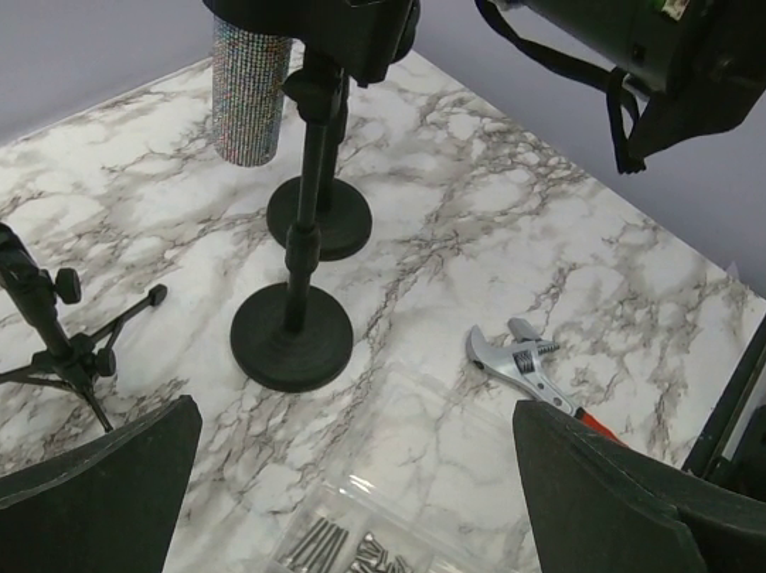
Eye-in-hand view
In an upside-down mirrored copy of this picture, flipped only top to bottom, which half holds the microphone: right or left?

left

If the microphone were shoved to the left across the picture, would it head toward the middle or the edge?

the edge

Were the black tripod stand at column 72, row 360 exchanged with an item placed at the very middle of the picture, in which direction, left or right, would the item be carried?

left

